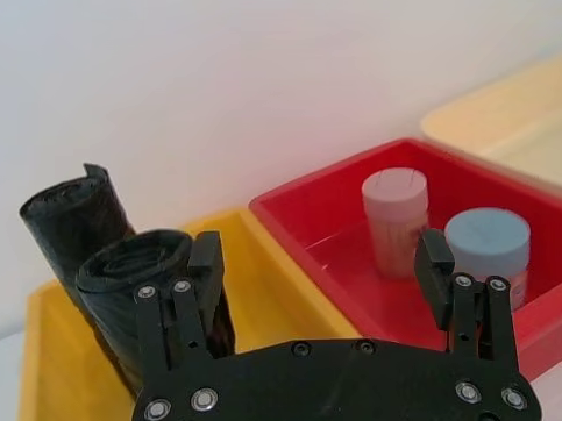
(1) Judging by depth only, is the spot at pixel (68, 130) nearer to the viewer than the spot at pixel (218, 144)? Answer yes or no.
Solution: yes
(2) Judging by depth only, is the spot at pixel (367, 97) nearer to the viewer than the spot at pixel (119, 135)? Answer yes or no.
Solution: no
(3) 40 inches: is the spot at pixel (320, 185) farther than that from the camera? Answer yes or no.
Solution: no
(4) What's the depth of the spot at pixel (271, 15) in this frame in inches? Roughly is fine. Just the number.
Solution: 17
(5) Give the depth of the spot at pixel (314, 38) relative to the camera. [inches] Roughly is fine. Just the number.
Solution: 18
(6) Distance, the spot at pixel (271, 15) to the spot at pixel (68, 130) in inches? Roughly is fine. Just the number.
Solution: 8
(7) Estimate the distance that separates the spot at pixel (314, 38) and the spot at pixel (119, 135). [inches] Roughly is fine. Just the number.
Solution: 8
